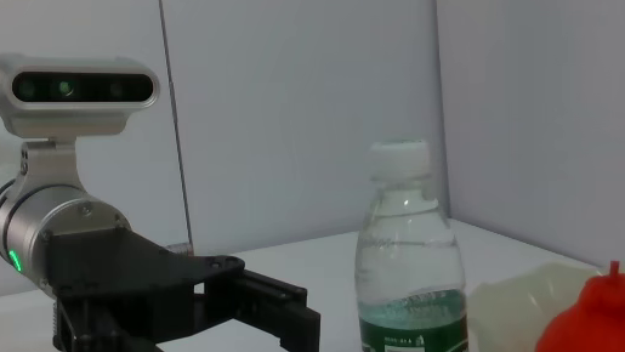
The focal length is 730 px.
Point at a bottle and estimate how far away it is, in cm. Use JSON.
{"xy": [410, 331], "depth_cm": 38.9}
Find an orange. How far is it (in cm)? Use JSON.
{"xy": [592, 338], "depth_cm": 43.9}
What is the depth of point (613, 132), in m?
0.664
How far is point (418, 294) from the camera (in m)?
0.390
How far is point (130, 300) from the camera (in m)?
0.325
